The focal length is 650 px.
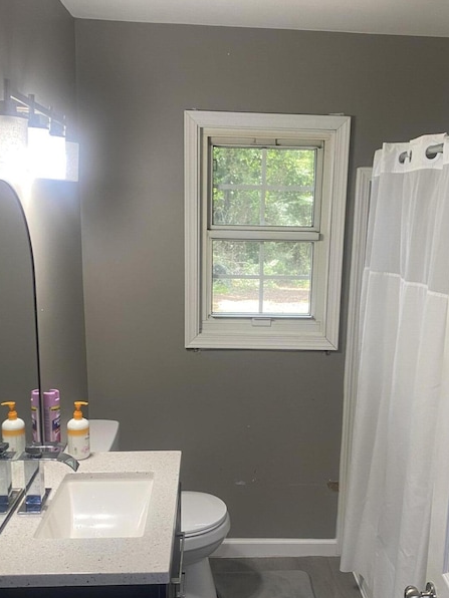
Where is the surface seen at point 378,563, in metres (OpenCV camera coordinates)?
(0.58, 1.01, 2.38)

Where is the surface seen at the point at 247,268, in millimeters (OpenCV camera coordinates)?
(108, -140, 3021)

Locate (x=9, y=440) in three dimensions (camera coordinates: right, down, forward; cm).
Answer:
(-57, 38, 172)

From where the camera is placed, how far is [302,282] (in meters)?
3.04

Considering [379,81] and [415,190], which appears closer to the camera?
[415,190]

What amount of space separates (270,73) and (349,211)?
2.21 feet

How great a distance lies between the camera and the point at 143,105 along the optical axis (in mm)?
2836

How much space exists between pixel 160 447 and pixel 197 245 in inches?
37.7

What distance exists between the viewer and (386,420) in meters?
2.35

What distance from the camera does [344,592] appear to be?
110 inches

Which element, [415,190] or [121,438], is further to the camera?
[121,438]

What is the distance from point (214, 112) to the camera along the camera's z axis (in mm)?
2826

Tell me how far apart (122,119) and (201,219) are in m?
0.53

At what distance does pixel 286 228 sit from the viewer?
297 centimetres

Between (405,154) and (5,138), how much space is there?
1374 mm

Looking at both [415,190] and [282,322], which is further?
[282,322]

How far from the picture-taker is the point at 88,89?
281cm

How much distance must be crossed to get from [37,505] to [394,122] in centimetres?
214

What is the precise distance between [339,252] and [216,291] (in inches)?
23.3

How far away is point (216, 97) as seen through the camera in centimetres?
283

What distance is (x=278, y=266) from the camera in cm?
303
